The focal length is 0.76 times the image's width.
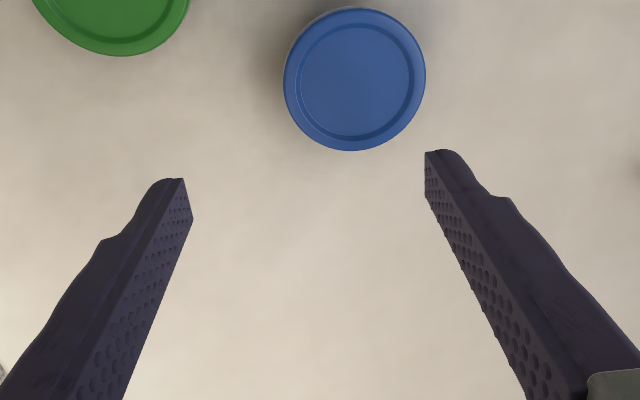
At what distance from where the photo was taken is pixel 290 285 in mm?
292

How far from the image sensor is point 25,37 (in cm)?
21.5

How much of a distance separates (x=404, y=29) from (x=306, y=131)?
0.183ft

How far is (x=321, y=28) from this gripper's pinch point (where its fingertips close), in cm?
6.3

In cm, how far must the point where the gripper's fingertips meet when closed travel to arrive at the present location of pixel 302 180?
9.1

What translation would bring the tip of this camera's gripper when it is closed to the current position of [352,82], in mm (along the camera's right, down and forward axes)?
(18, -43, 30)

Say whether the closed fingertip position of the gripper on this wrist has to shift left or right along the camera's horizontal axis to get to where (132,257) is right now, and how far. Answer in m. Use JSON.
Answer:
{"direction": "left", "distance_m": 0.042}

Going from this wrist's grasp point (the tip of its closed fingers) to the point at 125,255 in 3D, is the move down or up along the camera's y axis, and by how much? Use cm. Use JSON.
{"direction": "down", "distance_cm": 1.9}

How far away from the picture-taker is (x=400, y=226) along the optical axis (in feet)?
0.911

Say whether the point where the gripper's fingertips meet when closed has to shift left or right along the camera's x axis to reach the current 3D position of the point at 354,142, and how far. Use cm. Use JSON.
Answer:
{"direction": "right", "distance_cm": 2.0}

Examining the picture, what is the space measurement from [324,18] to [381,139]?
5.5 centimetres

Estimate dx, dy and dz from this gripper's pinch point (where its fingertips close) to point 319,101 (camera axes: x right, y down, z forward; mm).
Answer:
(5, -36, 33)

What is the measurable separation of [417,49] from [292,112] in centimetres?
5.5

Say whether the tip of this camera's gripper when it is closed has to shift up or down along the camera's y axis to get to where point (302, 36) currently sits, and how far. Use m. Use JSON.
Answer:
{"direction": "up", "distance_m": 0.058}

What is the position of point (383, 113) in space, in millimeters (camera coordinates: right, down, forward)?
(27, -36, 206)

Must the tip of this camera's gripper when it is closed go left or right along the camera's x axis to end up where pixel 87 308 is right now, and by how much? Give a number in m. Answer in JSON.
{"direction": "left", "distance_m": 0.045}

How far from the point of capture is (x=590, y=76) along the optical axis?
24.2cm

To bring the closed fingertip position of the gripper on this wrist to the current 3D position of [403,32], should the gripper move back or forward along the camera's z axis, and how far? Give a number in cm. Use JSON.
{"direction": "forward", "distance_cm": 2.0}

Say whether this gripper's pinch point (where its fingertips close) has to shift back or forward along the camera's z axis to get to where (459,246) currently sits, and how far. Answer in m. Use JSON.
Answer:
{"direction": "back", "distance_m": 0.038}

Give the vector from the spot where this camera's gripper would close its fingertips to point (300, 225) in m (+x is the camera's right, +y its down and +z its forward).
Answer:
(-0.006, 0.019, 0.104)
